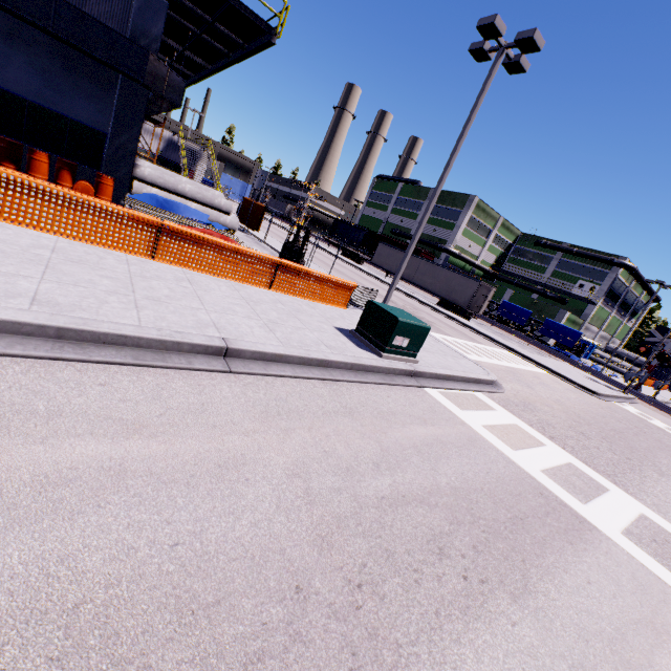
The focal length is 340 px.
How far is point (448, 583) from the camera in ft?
10.9

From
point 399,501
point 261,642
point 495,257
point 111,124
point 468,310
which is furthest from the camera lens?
point 495,257

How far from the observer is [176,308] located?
20.3 feet

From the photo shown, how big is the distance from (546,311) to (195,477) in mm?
53564

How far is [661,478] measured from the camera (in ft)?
31.3

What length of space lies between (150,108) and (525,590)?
24.0 meters

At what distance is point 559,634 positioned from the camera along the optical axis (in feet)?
10.7

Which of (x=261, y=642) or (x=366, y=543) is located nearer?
(x=261, y=642)

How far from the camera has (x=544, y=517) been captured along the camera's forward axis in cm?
514

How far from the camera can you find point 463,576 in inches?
137

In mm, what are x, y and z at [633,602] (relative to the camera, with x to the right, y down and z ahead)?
(3695, 3306, 4156)

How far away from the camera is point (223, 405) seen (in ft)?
14.8

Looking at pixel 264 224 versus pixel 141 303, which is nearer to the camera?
pixel 141 303

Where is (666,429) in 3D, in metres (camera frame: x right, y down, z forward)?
(18.49, 5.24, 18.75)

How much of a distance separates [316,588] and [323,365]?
14.5 feet

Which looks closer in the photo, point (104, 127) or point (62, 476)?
point (62, 476)

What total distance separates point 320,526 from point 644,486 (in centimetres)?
941

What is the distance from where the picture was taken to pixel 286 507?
11.1 ft

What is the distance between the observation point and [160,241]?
27.3 ft

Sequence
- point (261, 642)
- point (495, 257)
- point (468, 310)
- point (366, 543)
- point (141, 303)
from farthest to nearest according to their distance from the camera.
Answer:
1. point (495, 257)
2. point (468, 310)
3. point (141, 303)
4. point (366, 543)
5. point (261, 642)

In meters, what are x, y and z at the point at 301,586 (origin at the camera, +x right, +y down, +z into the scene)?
(-0.28, 2.03, 2.71)

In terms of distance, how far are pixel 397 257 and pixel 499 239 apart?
28.9 metres

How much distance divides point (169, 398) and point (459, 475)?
4.41 m
